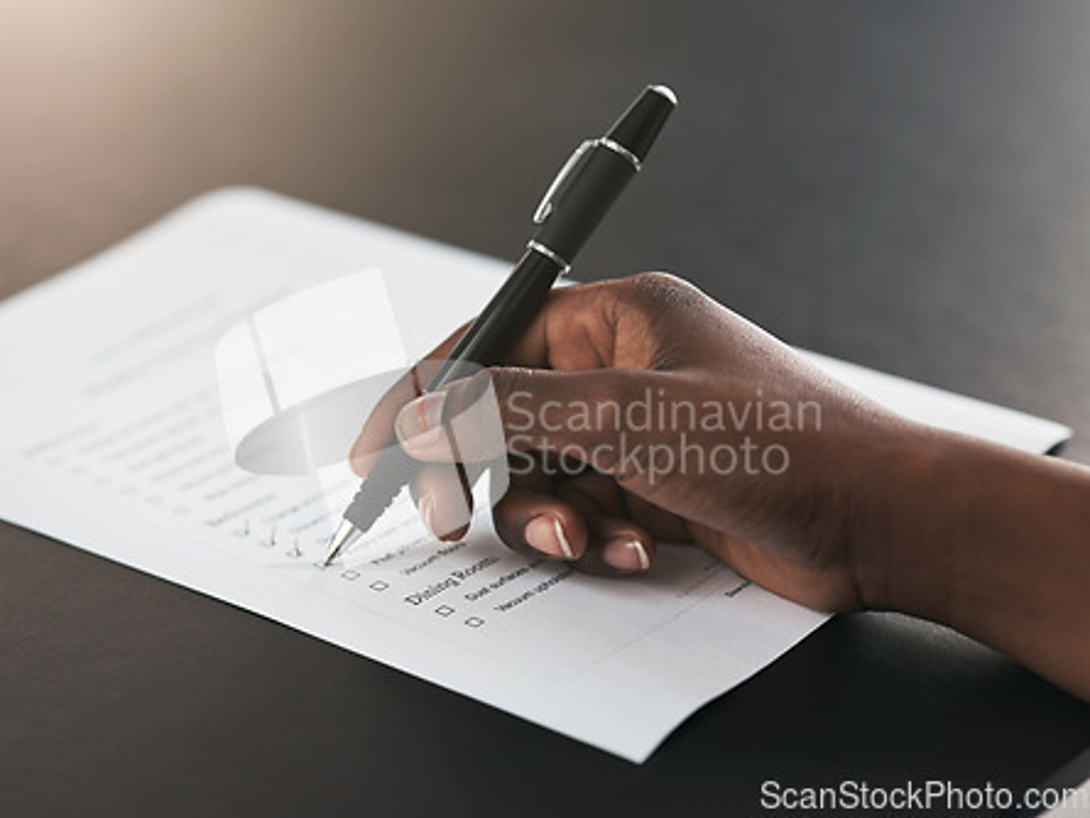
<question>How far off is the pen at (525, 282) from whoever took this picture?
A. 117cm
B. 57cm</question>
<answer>B</answer>
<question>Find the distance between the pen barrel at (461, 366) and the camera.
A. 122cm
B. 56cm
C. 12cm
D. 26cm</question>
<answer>B</answer>
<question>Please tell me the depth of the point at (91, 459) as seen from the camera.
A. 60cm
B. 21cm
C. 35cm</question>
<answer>A</answer>
